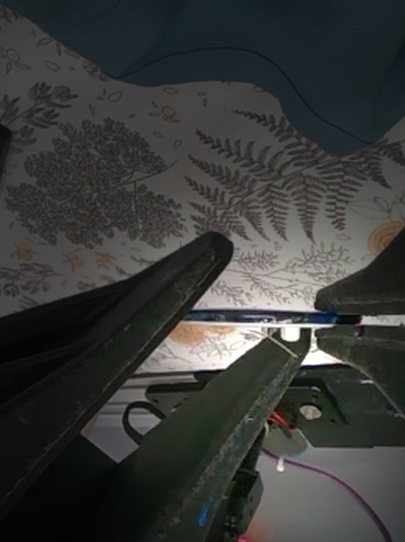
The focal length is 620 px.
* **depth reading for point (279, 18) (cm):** 27.5
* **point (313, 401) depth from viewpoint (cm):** 52.7
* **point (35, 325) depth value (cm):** 16.4
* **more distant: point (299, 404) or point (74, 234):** point (299, 404)
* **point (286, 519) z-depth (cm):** 78.6
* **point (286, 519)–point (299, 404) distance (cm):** 32.2
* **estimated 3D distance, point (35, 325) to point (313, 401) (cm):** 40.3
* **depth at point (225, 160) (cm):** 36.7
